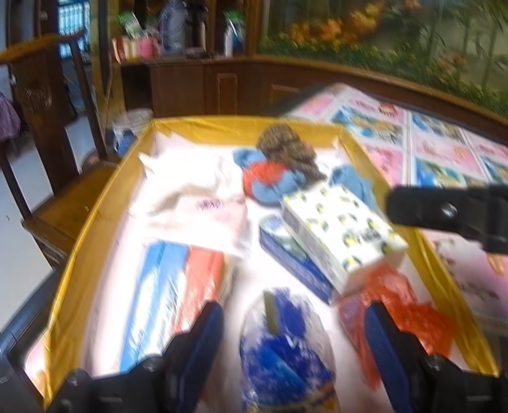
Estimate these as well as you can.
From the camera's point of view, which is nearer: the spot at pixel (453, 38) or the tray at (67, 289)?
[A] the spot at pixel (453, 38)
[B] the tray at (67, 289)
B

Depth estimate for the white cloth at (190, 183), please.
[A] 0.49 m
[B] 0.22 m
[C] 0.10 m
B

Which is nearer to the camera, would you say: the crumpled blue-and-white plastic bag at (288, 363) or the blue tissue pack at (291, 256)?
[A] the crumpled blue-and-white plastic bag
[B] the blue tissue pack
A

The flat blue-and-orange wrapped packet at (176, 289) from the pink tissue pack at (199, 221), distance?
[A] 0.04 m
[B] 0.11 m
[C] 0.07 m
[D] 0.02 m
C

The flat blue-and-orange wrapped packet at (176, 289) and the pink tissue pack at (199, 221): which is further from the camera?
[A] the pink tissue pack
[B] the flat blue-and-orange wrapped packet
A

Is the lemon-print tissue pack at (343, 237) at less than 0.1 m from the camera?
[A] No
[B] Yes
A

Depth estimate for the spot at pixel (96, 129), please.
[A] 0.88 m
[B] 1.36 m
A

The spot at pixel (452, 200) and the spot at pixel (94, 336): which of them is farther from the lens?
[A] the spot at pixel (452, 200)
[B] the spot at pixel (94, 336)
B

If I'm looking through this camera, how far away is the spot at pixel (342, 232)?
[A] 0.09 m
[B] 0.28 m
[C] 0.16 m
C

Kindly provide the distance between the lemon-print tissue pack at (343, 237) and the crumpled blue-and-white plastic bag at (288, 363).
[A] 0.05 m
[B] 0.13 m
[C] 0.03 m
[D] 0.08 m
D

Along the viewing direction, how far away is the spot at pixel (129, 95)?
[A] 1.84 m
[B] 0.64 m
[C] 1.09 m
A

